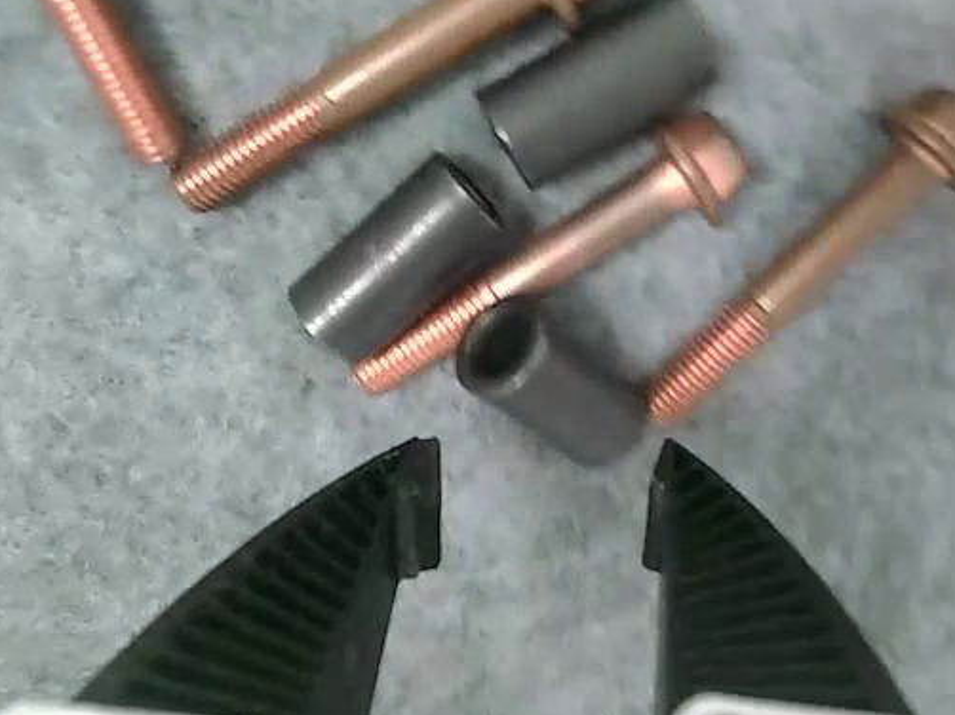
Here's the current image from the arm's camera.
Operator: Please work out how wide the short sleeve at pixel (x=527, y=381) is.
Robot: 0.018 meters
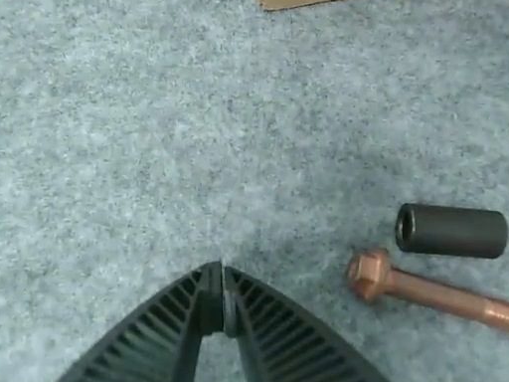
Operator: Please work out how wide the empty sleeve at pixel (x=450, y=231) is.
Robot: 0.017 meters
